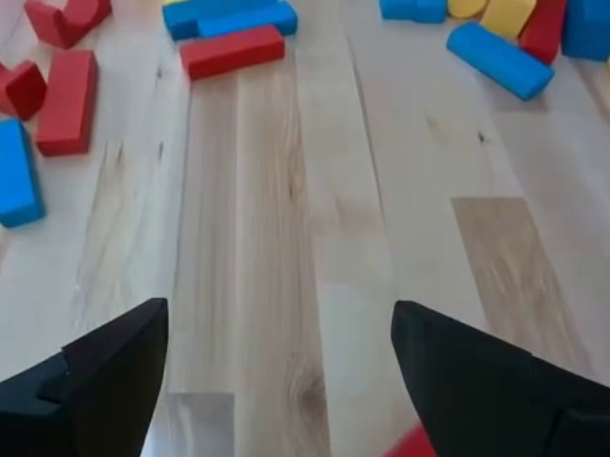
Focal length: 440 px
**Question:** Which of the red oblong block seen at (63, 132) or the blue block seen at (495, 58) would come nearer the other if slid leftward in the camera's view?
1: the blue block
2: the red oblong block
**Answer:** 1: the blue block

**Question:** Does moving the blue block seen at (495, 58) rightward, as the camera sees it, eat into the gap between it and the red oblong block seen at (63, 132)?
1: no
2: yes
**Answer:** 1: no

